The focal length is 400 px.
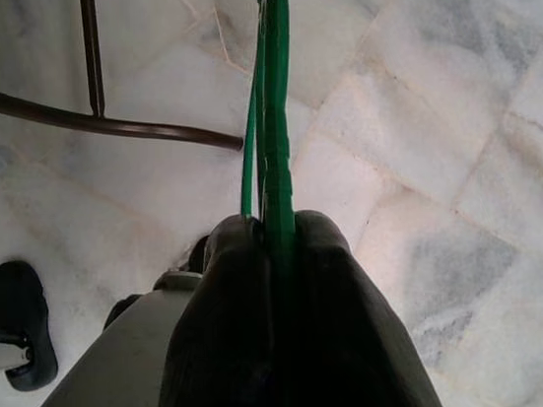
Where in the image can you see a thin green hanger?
[275, 101]

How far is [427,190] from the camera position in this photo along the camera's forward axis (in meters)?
0.676

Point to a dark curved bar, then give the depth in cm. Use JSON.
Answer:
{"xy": [93, 120], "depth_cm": 49.0}

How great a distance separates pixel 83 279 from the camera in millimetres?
611

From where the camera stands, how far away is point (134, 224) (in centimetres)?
62.2

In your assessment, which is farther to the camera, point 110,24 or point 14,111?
point 110,24

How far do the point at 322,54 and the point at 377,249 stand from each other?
1.109ft

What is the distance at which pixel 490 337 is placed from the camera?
0.674 m

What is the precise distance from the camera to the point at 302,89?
66.2 centimetres

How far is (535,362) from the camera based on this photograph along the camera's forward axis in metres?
0.680

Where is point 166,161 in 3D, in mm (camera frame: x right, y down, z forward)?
(-168, -67, 631)

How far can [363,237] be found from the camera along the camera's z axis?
660mm

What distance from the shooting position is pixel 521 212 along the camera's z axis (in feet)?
2.270

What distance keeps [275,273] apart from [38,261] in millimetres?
650

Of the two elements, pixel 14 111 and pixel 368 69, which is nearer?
pixel 14 111

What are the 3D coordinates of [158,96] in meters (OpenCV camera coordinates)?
(-0.182, -0.173, 0.635)

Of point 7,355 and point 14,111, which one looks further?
point 7,355

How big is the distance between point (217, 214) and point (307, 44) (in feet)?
1.052

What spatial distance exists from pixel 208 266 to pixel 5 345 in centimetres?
60.7
